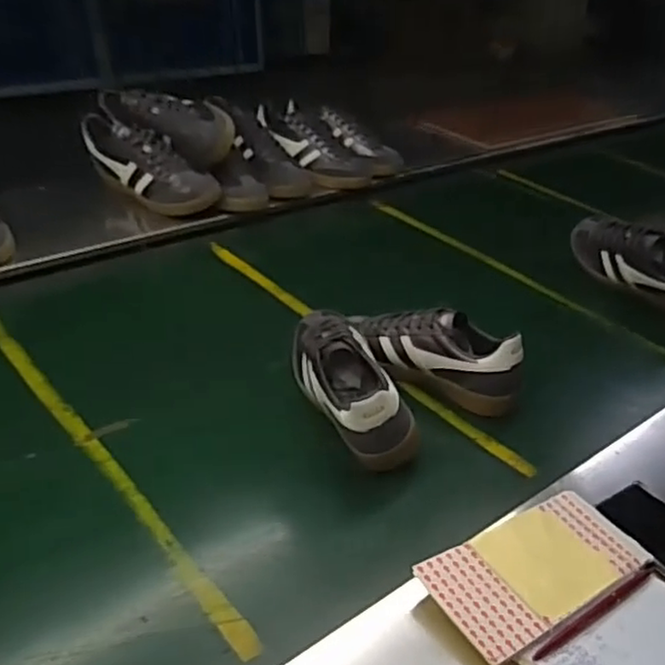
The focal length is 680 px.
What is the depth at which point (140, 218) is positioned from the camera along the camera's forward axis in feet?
4.056

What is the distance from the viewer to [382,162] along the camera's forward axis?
1.375 meters

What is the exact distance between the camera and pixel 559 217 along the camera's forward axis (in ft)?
4.753

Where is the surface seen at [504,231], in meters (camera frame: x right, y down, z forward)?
(0.399, -0.216, 1.531)

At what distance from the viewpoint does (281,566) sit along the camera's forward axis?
1.151 metres

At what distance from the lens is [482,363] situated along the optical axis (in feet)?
2.505

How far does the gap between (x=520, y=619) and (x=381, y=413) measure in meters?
0.242

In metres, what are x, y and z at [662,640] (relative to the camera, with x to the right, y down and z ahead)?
(0.259, 0.238, 0.466)

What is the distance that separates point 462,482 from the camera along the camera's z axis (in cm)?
103.3

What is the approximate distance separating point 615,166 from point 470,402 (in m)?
1.057

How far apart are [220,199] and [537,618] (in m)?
0.899

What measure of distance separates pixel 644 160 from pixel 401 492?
1.008 meters

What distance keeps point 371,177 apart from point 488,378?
662 millimetres

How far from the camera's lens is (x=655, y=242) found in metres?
0.982

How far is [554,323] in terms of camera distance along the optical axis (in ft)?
3.388

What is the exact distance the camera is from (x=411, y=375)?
82.4cm

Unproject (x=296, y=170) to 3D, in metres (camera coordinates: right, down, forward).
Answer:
(-0.046, -0.271, 1.282)
